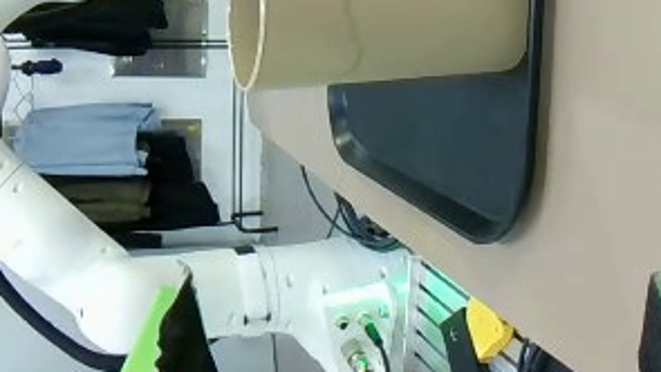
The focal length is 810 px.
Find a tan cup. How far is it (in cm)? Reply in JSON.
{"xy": [326, 12], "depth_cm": 39.2}
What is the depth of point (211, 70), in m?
4.331
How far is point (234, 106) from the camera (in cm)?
438.6
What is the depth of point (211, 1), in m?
4.328
